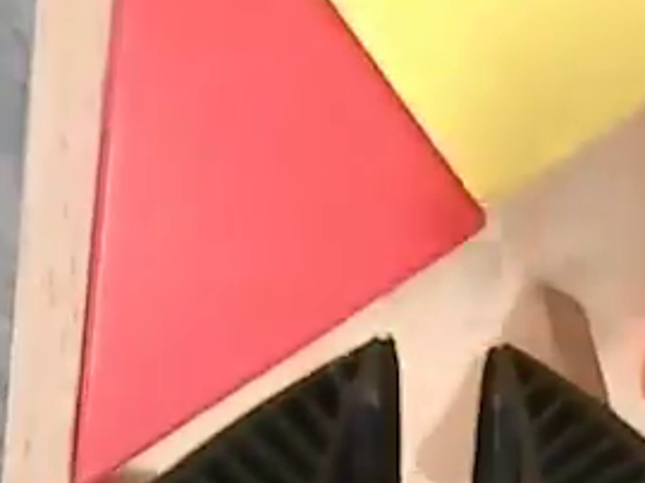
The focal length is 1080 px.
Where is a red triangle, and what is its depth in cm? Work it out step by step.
Position in the image: (275, 190)
Edges: (105, 121), (436, 151)
Size in the image = √((436 − 105)² + (151 − 121)²) = 332 px
Actual size ≈ 4.2 cm
Depth = focal length × actual size / size in the image = 1080 × 4.2 / 332 = 13.7 cm
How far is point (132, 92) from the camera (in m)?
0.136
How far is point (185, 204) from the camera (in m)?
0.141
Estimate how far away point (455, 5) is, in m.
0.131
